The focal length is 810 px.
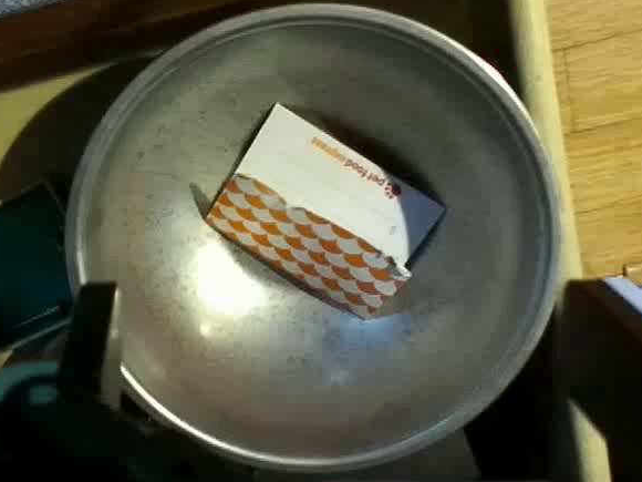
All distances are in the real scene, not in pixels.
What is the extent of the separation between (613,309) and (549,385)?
0.248m

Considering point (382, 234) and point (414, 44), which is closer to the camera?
point (414, 44)

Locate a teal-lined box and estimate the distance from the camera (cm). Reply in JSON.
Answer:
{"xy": [4, 267], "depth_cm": 39.0}

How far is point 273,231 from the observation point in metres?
0.379

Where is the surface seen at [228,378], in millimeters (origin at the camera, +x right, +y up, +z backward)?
(-44, -64, -380)

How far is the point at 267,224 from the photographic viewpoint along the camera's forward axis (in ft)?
1.235

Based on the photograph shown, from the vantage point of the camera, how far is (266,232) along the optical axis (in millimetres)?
381

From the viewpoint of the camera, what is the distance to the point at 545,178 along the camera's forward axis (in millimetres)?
328

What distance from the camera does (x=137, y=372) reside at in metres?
0.338

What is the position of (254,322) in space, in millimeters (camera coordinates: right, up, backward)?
(-34, -41, -403)

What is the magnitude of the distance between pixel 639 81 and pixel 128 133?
3.988 ft

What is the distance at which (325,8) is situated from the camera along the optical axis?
30.3 cm

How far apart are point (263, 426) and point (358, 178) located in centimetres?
12.1

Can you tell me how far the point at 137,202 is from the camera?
0.362 meters

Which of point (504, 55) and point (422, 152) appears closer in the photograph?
point (504, 55)

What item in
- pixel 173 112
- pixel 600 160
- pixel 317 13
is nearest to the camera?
pixel 317 13

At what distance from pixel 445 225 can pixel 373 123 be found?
0.191 feet

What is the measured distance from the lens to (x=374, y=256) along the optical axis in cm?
36.7
